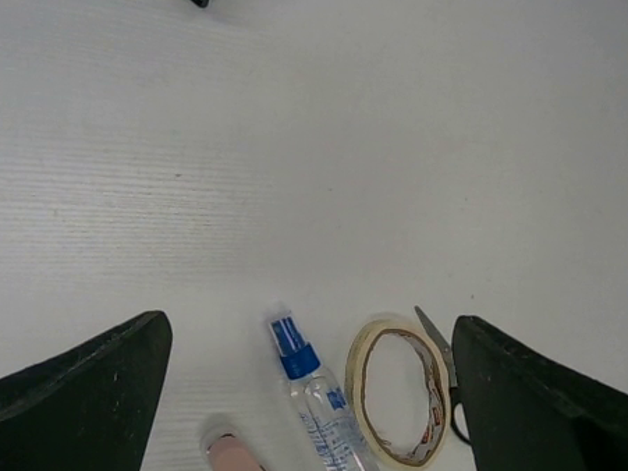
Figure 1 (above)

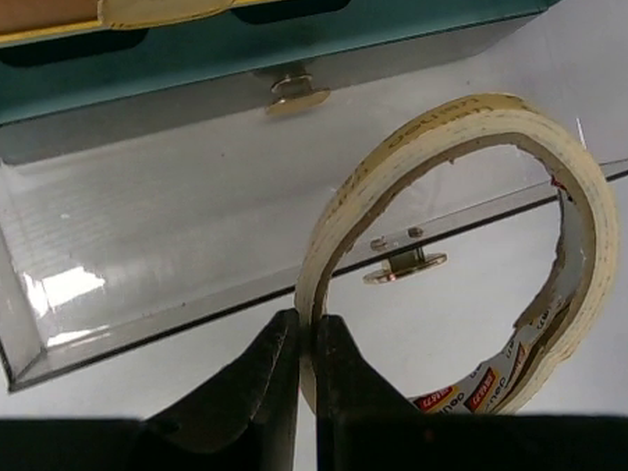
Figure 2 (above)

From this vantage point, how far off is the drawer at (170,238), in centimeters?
About 34.1 cm.
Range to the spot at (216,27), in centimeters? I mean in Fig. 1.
Maybe 36.6 cm.
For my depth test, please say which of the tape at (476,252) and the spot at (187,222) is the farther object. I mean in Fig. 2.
I'd go with the tape at (476,252).
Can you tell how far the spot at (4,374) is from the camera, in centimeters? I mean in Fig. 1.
About 31.1 cm.
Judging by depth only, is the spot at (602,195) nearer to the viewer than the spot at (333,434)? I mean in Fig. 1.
No.
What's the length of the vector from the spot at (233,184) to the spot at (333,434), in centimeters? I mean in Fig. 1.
I get 17.3 cm.
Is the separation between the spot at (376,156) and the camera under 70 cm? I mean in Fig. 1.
Yes.
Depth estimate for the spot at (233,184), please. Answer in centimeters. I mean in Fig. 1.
The spot at (233,184) sits about 36.0 cm away.
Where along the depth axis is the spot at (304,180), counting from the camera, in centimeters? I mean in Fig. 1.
That's 37.5 cm.
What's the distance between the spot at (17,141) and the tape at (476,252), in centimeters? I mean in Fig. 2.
Best guess: 30.8 cm.
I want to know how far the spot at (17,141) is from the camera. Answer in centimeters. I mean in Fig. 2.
It's roughly 27.3 cm from the lens.
